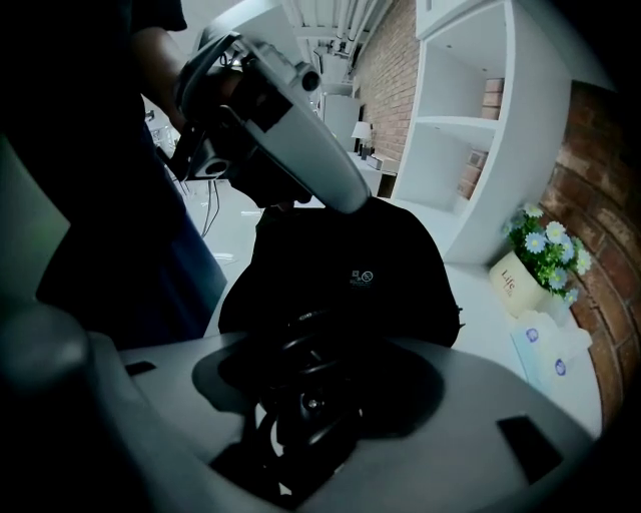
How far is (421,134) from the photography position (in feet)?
0.994

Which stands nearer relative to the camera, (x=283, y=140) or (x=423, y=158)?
(x=283, y=140)

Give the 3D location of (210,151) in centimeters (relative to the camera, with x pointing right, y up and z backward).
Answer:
(-7.4, 6.9, -7.9)

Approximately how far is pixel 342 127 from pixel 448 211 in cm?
212.7

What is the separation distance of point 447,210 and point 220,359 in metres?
0.632

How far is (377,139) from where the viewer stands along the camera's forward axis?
1.290 m

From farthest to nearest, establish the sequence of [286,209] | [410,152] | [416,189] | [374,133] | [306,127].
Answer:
[374,133] → [416,189] → [410,152] → [286,209] → [306,127]

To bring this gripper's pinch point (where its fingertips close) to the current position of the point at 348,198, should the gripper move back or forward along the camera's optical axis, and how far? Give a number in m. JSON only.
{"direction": "back", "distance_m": 0.034}

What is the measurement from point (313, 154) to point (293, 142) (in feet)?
0.036

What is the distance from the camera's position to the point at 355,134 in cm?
133.7

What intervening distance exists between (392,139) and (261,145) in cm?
140.3

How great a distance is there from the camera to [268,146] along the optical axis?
0.063 m

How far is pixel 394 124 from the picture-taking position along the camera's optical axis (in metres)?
0.925

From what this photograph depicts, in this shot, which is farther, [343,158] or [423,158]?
[423,158]

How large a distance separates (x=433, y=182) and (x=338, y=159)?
1.666ft

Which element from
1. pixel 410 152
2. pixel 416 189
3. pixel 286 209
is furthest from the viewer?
pixel 416 189

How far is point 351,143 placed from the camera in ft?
6.282

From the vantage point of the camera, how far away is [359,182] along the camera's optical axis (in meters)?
0.070

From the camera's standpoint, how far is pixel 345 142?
1.911 m

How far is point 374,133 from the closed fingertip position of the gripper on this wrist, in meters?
1.932

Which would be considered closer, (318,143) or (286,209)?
(318,143)

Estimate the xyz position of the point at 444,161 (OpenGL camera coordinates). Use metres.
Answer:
(0.377, 0.272, -0.339)

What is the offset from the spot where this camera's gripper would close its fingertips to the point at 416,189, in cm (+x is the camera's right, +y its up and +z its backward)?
(31.2, 24.9, -30.4)

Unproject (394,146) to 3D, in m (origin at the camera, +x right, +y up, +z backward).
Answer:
(0.581, 0.818, -0.968)

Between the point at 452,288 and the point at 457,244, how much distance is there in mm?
78

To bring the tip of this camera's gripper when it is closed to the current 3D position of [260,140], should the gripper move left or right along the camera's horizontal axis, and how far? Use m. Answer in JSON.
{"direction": "left", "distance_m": 0.022}

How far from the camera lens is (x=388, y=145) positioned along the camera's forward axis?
3.500ft
